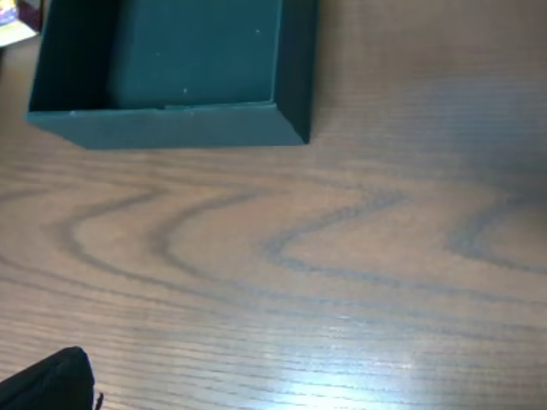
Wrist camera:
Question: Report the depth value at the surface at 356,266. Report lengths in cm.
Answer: 33.8 cm.

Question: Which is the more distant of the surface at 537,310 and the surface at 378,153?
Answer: The surface at 378,153.

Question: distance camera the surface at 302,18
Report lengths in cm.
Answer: 35.6 cm.

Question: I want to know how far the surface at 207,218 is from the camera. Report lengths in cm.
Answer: 38.5 cm.

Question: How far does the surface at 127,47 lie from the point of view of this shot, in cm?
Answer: 44.9 cm.

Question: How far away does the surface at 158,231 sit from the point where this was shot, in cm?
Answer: 39.6 cm.

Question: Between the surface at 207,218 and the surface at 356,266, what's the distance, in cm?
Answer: 12.6 cm.

